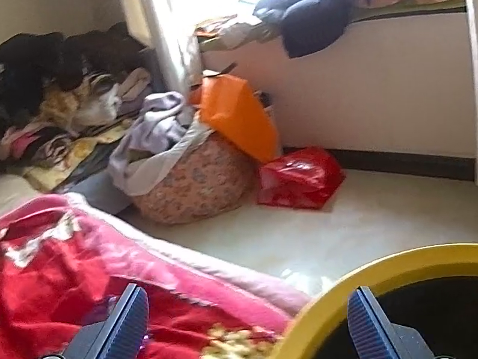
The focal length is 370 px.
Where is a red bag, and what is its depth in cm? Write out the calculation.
Location: (299, 178)
Edge pixels: (258, 174), (343, 180)
Apparent size = sqrt((343 - 258)^2 + (180 - 174)^2) = 85 px
Physical size ≈ 35.8 cm
Depth = focal length * physical size / apparent size = 370 * 35.8 / 85 = 155.8 cm
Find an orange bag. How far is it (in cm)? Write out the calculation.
Location: (236, 115)
Edge pixels: (202, 85), (279, 143)
Apparent size = sqrt((279 - 202)^2 + (143 - 85)^2) = 96 px
Physical size ≈ 40.9 cm
Depth = focal length * physical size / apparent size = 370 * 40.9 / 96 = 157.6 cm
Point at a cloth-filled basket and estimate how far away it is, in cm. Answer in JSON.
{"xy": [191, 181], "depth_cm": 146.0}
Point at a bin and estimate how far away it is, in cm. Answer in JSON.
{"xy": [450, 268], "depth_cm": 25.8}
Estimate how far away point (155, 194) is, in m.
1.48
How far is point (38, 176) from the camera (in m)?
1.48
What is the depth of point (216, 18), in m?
1.79
